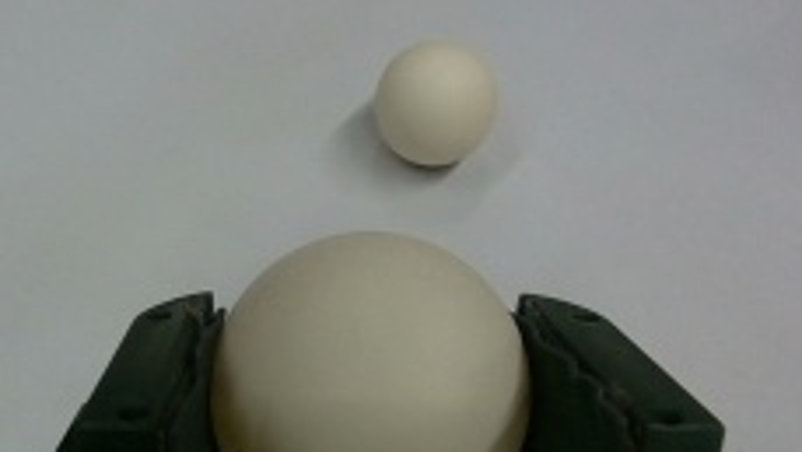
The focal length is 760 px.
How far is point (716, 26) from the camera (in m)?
0.293
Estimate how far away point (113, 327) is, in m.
0.241
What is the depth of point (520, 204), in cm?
25.7
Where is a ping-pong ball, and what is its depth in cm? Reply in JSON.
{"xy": [369, 369], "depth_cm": 7.9}
